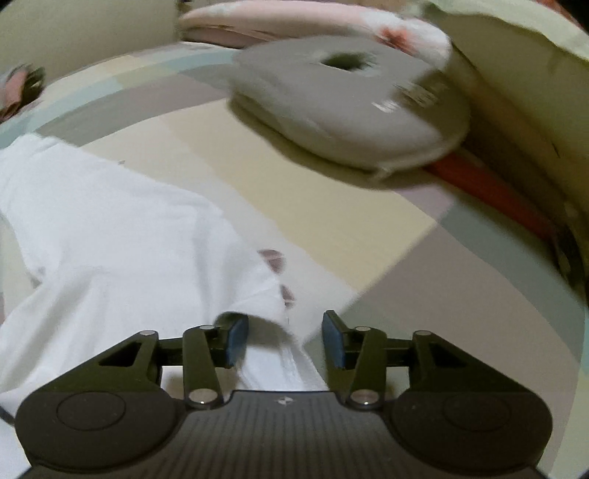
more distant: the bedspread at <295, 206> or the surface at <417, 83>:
the surface at <417, 83>
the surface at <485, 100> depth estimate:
0.266 m
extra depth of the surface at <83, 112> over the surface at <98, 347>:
0.217 m
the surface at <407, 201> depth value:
0.246 m
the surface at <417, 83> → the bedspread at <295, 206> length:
0.245 m
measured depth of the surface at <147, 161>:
0.253 m
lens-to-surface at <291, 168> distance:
0.261 m
